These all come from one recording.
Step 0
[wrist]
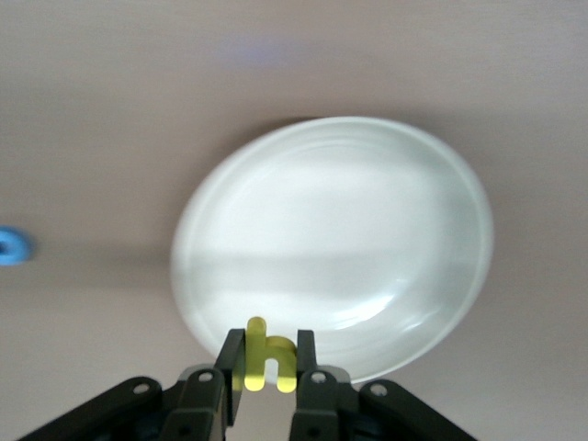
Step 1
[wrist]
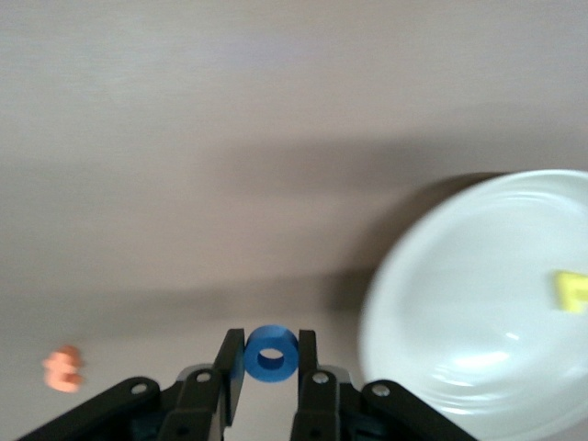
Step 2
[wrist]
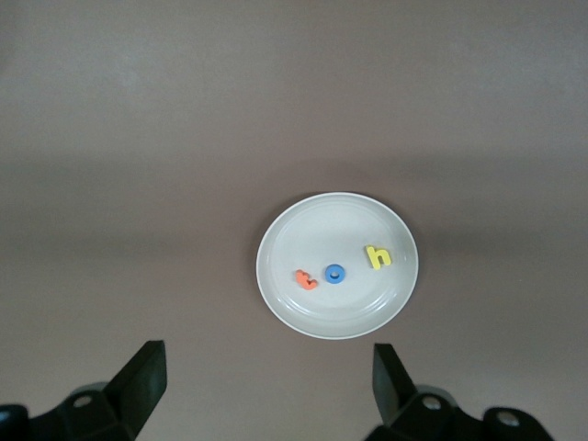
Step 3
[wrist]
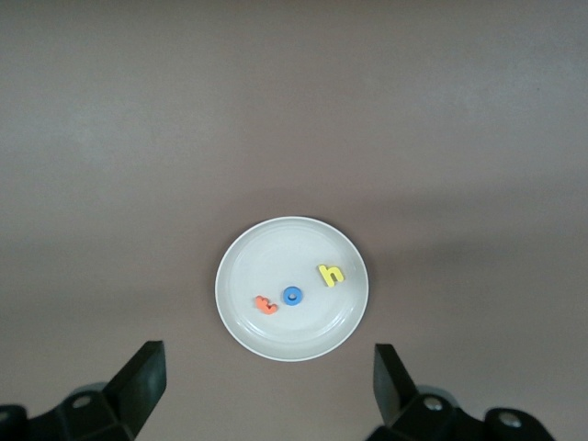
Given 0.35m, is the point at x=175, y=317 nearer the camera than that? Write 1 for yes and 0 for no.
0
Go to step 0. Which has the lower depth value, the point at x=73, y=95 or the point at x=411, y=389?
The point at x=73, y=95
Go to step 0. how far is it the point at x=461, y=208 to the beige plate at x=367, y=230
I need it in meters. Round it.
Around 0.06m
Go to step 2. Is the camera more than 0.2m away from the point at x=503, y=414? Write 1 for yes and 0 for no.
0
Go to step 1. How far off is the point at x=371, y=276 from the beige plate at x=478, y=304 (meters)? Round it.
Around 0.08m
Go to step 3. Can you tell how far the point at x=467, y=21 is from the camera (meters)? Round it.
Around 0.43m
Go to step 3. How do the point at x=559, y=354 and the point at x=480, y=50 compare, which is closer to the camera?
The point at x=480, y=50
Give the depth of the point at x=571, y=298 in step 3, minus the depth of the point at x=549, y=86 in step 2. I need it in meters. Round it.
0.11m
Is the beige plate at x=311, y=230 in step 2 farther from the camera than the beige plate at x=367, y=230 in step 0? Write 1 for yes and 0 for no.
1
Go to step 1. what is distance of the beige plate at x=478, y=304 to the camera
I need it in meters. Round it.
Around 0.24m
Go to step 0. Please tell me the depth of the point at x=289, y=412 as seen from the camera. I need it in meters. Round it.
Around 0.31m
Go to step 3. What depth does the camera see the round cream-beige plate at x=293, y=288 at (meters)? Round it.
Around 0.48m
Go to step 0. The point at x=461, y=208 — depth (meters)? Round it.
Around 0.23m
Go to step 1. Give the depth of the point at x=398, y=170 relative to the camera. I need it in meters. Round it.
Around 0.21m
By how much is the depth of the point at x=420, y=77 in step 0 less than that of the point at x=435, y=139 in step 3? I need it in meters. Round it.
0.25m
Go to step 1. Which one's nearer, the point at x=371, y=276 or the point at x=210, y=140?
The point at x=210, y=140
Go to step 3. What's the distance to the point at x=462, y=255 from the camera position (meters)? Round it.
Around 0.48m
